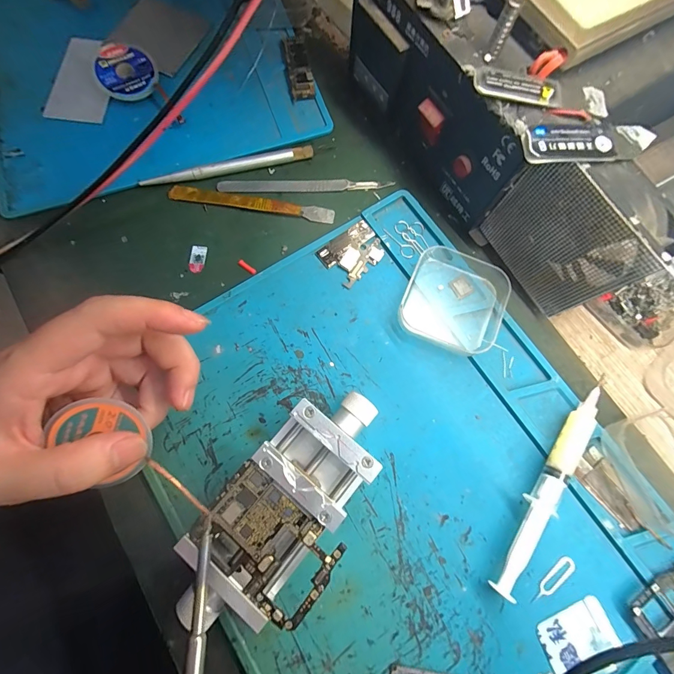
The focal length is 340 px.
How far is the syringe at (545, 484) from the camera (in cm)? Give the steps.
Opposite edges: (599, 383), (501, 595)
True size across the view ≈ 13.9 cm
Apparent size = √((599 - 501)² + (595 - 383)²) = 234 px
Depth = focal length · true size / apparent size = 340 · 13.9 / 234 = 20.2 cm
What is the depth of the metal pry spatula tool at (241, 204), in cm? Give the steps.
Opposite edges: (168, 191), (334, 216)
True size across the view ≈ 12.3 cm
Apparent size = √((334 - 168)² + (216 - 191)²) = 168 px
Depth = focal length · true size / apparent size = 340 · 12.3 / 168 = 24.9 cm
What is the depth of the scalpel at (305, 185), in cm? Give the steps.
Opposite edges: (215, 187), (393, 185)
True size across the view ≈ 13.4 cm
Apparent size = √((393 - 215)² + (187 - 185)²) = 178 px
Depth = focal length · true size / apparent size = 340 · 13.4 / 178 = 25.6 cm
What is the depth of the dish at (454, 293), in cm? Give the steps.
Opposite edges: (408, 283), (502, 320)
True size across the view ≈ 6.8 cm
Apparent size = √((502 - 408)² + (320 - 283)²) = 101 px
Depth = focal length · true size / apparent size = 340 · 6.8 / 101 = 22.9 cm
